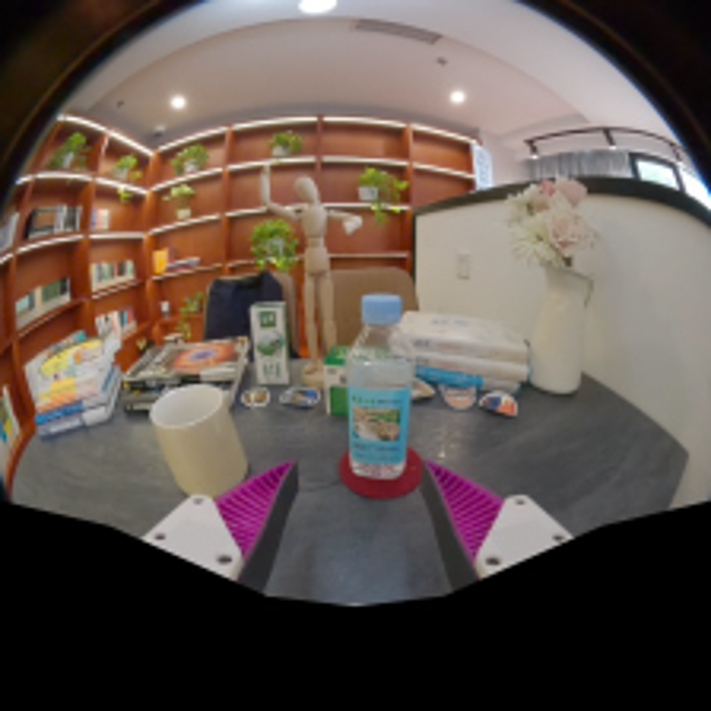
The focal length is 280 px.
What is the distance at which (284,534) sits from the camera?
18.6 cm

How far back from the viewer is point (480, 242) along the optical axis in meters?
0.771

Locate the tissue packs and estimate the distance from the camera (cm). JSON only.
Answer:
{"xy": [465, 350], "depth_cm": 40.3}

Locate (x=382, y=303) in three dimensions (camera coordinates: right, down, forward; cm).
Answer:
(1.8, -3.7, 19.8)

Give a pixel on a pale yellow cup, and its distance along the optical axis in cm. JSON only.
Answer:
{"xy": [198, 436], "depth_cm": 19.4}

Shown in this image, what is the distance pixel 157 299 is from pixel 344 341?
209.1cm

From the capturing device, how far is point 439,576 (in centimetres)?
14.3

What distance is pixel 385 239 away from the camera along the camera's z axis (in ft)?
7.701

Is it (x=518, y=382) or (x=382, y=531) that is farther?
(x=518, y=382)

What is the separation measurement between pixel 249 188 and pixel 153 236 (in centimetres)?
99.4

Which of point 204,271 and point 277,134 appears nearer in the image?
point 277,134

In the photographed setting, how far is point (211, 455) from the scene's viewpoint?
20.5 centimetres

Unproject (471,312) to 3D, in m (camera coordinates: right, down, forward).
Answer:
(0.384, -0.139, 0.874)

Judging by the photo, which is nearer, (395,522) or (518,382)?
(395,522)

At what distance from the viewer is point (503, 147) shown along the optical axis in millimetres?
1857

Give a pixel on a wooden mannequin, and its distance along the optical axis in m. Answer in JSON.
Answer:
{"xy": [309, 239], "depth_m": 0.372}

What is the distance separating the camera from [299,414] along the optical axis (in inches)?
14.21

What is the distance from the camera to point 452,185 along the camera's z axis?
7.122 feet

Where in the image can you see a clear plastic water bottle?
[382,395]

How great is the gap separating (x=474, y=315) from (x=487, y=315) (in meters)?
0.069

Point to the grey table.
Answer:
(588, 445)

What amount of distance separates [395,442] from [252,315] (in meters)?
0.289
